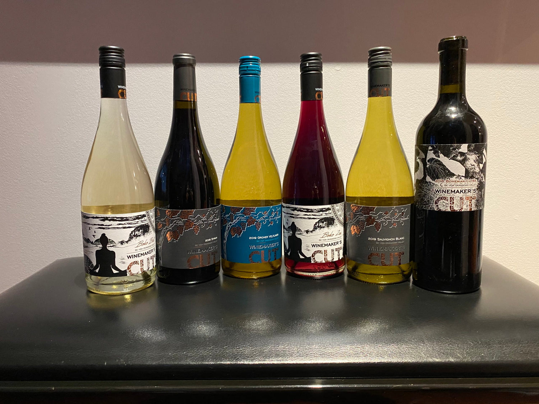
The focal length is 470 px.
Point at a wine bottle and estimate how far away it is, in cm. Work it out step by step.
Location: (449, 183)
Edge pixels: (447, 291), (454, 36)
Size in pixels = sqrt((454 - 447)^2 + (291 - 36)^2) = 255 px
Real size ≈ 29.8 cm
Distance = focal length * real size / size in pixels = 470 * 29.8 / 255 = 54.9 cm
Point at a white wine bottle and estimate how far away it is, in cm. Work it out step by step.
Location: (117, 195)
Edge pixels: (110, 46), (119, 294)
Size in pixels = sqrt((119 - 110)^2 + (294 - 46)^2) = 248 px
Real size ≈ 31.1 cm
Distance = focal length * real size / size in pixels = 470 * 31.1 / 248 = 58.9 cm
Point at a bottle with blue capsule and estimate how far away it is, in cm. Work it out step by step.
Location: (250, 190)
Edge pixels: (250, 56), (252, 277)
Size in pixels = sqrt((252 - 250)^2 + (277 - 56)^2) = 221 px
Real size ≈ 30.3 cm
Distance = focal length * real size / size in pixels = 470 * 30.3 / 221 = 64.4 cm
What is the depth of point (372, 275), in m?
0.617
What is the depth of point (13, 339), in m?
0.489
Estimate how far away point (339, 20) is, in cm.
74.4
